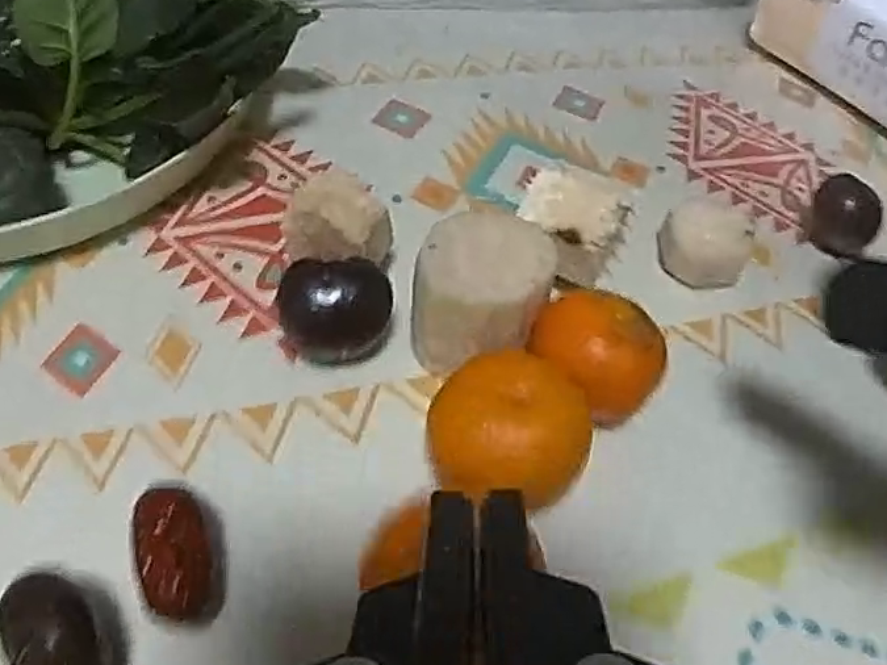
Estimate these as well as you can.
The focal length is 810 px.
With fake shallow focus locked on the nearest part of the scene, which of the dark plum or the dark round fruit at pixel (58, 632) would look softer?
the dark plum
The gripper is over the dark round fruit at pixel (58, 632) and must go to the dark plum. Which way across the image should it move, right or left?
right
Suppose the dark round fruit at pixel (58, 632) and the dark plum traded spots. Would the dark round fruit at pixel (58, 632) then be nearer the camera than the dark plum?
no
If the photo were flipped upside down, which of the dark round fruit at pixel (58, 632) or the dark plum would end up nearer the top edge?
the dark round fruit
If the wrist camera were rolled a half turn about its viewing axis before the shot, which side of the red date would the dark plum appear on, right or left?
left
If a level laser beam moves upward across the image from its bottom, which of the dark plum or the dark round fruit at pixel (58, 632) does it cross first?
the dark round fruit
